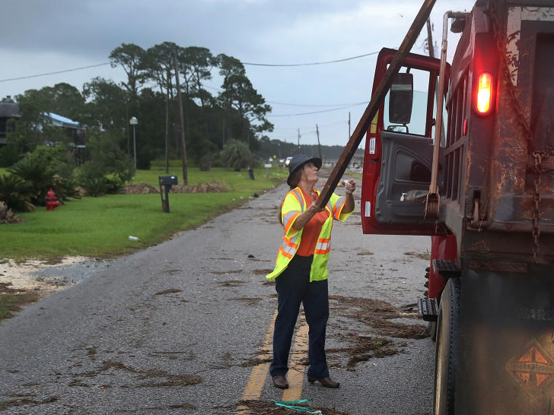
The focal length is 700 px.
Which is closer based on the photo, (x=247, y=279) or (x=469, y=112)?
(x=469, y=112)

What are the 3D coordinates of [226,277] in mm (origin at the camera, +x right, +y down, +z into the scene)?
(-752, 1048, 10456)

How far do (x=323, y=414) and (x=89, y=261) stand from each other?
843 centimetres

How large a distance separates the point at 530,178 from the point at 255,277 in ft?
24.6

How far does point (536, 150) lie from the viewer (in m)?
3.32

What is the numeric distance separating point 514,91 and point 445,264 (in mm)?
1140

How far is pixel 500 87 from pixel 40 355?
4.75 m

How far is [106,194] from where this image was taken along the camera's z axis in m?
30.6

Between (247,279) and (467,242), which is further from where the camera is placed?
(247,279)

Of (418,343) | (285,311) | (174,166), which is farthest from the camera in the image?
(174,166)

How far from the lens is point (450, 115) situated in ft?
17.6

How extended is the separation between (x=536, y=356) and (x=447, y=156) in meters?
2.34

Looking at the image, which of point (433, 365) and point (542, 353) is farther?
point (433, 365)

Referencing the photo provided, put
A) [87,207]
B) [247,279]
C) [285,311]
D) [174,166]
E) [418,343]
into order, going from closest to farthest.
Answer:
[285,311] → [418,343] → [247,279] → [87,207] → [174,166]

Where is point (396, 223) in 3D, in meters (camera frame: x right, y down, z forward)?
(1.08, 0.15, 6.31)

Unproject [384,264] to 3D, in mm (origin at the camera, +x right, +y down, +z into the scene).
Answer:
(1828, 962, 11848)

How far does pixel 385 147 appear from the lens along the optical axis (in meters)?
6.45

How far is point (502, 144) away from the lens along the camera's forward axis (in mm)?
3282

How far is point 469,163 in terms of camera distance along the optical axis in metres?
3.31

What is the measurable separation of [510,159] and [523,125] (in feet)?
0.58

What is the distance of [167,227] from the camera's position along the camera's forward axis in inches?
714

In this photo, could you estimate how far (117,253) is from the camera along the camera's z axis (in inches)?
532

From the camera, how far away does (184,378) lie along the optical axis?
5.55m
